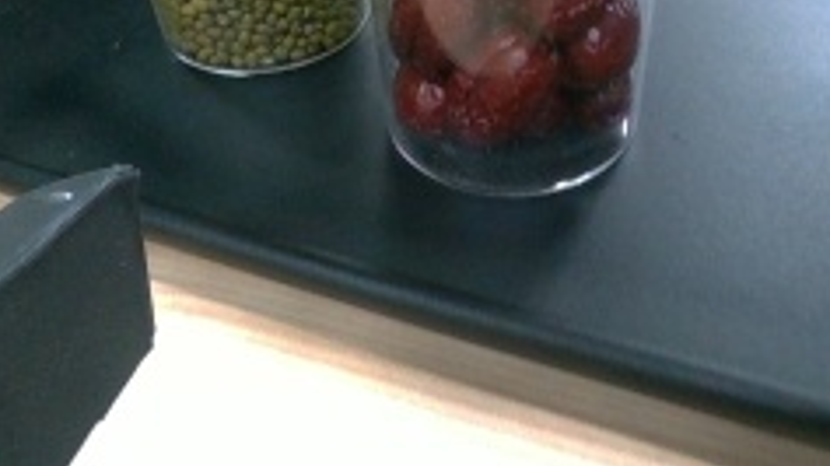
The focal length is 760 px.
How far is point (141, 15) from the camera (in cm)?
24.4
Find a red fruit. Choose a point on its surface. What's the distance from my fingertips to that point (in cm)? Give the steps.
Where the fingertips would meet: at (513, 184), depth ≈ 11.2 cm
Red fruit: at (600, 50), depth ≈ 15.8 cm
Ahead = object depth − fingertip depth = 15.8 − 11.2 = 4.6 cm
Right of the fingertips ≈ 2.2 cm
Down from the fingertips ≈ -2.5 cm
Distance = √(ahead² + right² + down²) = √(4.6² + 2.2² + (-2.5)²) = 5.7 cm
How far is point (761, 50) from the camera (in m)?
0.211
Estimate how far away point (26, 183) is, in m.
0.181
